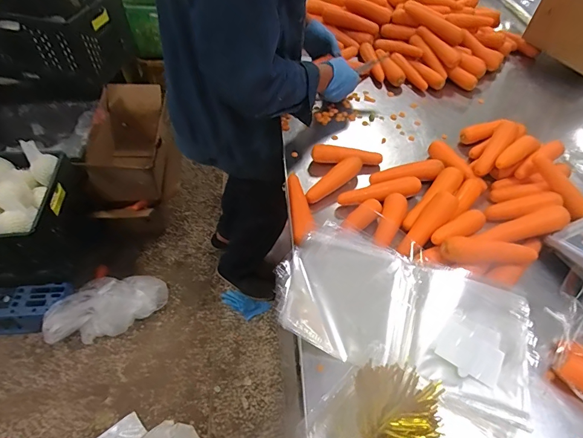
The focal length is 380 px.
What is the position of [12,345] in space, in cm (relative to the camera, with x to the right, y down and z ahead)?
(-99.2, 44.8, 135.6)

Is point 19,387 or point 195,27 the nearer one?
point 195,27

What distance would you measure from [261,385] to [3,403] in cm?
84.4

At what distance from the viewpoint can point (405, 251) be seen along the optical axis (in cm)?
68.4

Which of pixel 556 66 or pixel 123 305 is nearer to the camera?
pixel 556 66

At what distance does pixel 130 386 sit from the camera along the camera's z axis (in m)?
1.314

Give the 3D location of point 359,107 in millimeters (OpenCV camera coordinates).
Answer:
(183, -297, 1001)

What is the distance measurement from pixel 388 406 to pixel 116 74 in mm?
1824

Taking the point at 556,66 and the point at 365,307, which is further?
the point at 556,66

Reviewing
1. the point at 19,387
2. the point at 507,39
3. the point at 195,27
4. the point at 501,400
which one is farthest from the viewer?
the point at 19,387

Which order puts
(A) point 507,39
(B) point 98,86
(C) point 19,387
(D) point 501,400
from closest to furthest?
1. (D) point 501,400
2. (A) point 507,39
3. (C) point 19,387
4. (B) point 98,86

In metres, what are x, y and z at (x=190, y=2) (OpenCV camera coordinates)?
(-0.171, -0.366, 0.641)

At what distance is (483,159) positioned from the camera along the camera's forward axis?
2.660 ft

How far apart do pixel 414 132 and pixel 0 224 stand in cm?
122.6

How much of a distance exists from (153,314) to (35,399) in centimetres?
44.2

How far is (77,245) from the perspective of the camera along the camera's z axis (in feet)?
4.590

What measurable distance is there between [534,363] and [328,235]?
383 millimetres

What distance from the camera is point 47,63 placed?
145.9 centimetres

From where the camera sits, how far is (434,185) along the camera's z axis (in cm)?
78.2

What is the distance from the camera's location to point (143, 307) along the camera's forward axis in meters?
1.431

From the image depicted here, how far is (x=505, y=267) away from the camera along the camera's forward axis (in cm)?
65.5

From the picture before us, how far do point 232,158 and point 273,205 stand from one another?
27.2cm

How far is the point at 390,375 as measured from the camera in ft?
1.605
